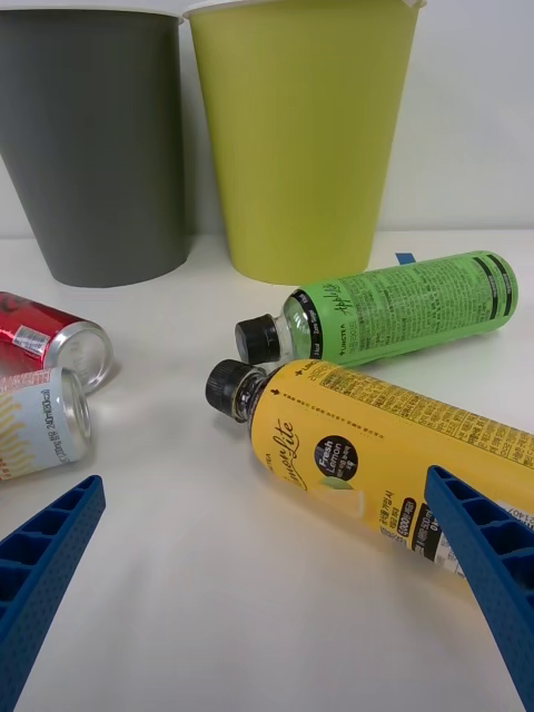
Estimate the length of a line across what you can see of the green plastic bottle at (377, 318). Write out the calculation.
True span ≈ 6.1 cm
Endpoints: (367, 272), (387, 358)
Span in pixels = √((387 - 367)² + (358 - 272)²) = 88 px
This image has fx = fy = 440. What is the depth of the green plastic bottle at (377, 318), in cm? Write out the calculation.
Depth = focal length × true span / span in pixels = 440 × 6.1 / 88 = 30.5 cm
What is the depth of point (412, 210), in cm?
56.9
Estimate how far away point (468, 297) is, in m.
0.30
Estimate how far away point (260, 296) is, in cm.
42.5
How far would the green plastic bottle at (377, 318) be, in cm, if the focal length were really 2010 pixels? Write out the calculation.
Depth = focal length × true span / span in pixels = 2010 × 6.1 / 88 = 139.3 cm
